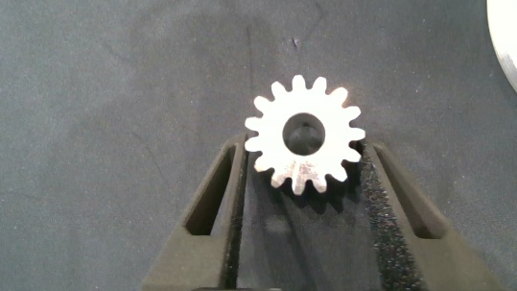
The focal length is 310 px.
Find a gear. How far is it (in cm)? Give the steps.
Pixel: (304, 108)
Edge pixels: (258, 133), (364, 137)
Span in the image = sqrt((364 - 258)**2 + (137 - 133)**2) = 106 px
Physical span ~ 3.9 cm
Distance = focal length * physical span / span in the image = 310 * 3.9 / 106 = 11.4 cm
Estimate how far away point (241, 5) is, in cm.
14.1
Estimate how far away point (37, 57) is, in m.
0.15
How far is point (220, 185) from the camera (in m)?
0.10
